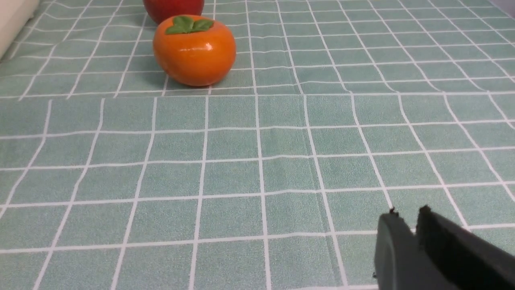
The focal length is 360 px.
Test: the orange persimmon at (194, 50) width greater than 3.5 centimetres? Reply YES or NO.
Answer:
YES
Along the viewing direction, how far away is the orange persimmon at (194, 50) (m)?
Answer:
roughly 0.350 metres
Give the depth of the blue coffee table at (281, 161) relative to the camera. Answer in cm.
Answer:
roughly 30.7 centimetres
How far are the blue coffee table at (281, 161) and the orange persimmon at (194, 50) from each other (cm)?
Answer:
roughly 14.1 centimetres
